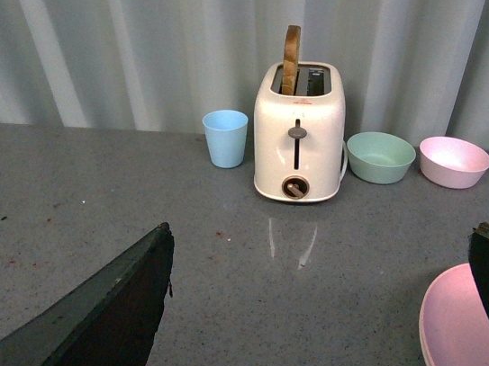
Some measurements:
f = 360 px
Distance of the pink plate located at <453, 352> from the lens? (Unit: cm)

35.4 centimeters

How much do the fingers need to go left or right to get in line with the pink plate located at <453, 352>? (Unit: cm)

15.6 centimeters to the right

wrist view, fingers at the pink plate located at <453, 352>, up or down?

down

